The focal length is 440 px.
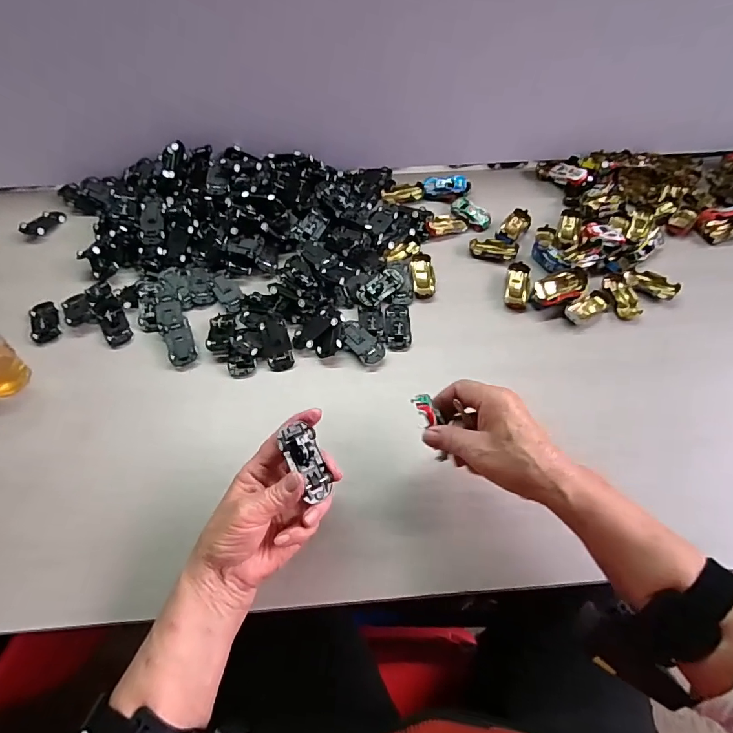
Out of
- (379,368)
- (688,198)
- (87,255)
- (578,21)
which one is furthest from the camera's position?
(578,21)

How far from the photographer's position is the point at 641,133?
1046mm

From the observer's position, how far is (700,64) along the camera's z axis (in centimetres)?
93.2

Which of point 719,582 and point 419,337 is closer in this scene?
point 719,582

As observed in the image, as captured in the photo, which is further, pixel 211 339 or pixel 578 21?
pixel 578 21

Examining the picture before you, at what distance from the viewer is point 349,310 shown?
539 millimetres

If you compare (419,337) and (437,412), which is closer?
(437,412)

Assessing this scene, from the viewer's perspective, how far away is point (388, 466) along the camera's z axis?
450mm

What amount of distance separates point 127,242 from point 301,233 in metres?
0.23

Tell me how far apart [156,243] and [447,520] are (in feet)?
1.60

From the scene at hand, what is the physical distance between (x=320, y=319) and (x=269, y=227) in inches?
6.20

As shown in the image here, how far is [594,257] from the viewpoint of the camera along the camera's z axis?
55.1cm

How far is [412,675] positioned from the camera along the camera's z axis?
0.52m

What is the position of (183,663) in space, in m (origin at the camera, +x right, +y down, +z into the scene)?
(-0.128, 0.208, 0.308)

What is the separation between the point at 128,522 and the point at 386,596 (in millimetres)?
265

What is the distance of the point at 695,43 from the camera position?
923 mm

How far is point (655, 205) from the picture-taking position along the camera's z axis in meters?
0.61

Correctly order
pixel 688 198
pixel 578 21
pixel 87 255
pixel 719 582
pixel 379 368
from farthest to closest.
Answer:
pixel 578 21, pixel 688 198, pixel 87 255, pixel 379 368, pixel 719 582

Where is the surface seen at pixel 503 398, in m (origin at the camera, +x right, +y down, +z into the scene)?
(0.107, 0.025, 0.340)

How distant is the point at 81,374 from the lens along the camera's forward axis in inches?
19.90

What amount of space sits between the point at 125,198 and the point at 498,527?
62.7 centimetres

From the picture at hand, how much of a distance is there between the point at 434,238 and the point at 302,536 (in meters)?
0.43

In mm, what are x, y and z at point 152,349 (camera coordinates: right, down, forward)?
(-252, -20, 516)
